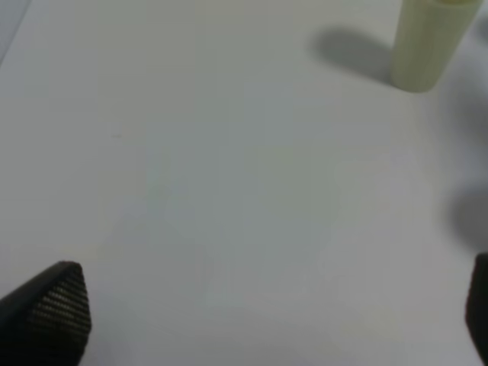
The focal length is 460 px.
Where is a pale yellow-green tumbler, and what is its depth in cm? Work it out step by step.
Pixel: (432, 26)
Edges: (395, 36), (456, 48)
Apparent size = sqrt((456 - 395)**2 + (48 - 36)**2) = 62 px
Real size ~ 5.2 cm
Distance = focal length * real size / apparent size = 460 * 5.2 / 62 = 38.6 cm
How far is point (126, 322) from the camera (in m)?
0.322
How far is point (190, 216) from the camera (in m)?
0.376
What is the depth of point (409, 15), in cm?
39.1
